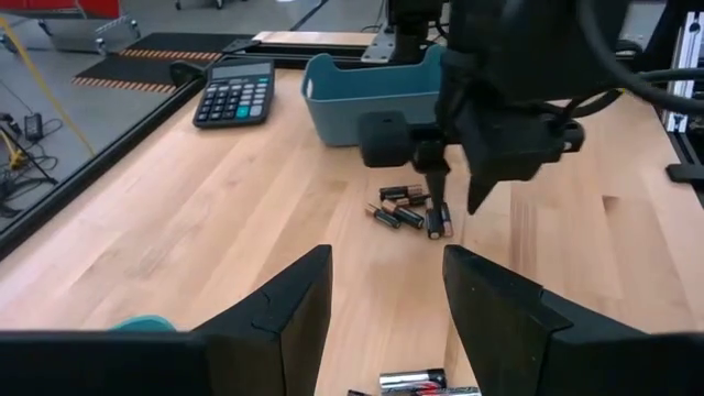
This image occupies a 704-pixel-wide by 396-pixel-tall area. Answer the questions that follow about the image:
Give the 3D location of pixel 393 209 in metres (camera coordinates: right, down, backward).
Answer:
(0.042, 0.009, -0.390)

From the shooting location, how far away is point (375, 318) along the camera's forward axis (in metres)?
0.311

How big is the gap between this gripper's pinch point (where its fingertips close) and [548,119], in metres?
0.187

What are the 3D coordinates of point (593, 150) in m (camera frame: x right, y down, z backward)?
(0.298, -0.064, -0.441)

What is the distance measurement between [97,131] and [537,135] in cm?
281.3

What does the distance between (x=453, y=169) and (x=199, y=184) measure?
32.6 centimetres

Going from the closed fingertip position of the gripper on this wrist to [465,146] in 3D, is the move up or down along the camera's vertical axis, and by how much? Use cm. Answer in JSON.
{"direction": "up", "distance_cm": 5.9}

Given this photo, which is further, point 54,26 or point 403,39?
point 54,26

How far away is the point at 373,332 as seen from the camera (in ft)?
0.990

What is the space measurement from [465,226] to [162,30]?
4.302 meters

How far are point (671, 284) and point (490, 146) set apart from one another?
23.2 cm

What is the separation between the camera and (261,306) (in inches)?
2.65

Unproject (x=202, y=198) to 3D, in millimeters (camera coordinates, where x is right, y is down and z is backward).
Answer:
(-190, -4, -445)

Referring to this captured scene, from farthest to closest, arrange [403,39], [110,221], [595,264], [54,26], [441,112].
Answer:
[54,26] > [403,39] > [110,221] > [595,264] > [441,112]

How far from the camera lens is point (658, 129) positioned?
0.459m

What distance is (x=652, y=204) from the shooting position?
0.373 m

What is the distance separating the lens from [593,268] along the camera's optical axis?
1.065 ft

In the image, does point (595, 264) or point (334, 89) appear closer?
point (595, 264)

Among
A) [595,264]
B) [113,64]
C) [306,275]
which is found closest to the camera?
[306,275]

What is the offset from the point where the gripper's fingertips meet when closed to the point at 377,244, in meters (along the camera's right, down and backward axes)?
(0.013, 0.025, -0.259)

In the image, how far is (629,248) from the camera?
1.106 feet

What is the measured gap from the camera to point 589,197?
387 mm

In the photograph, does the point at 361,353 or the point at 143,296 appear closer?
the point at 361,353

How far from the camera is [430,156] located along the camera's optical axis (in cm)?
29.6

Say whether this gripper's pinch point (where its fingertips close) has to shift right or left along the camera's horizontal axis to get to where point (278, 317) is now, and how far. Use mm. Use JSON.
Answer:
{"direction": "left", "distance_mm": 24}

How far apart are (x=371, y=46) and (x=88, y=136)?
7.902 feet

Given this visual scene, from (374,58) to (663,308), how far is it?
1.732ft
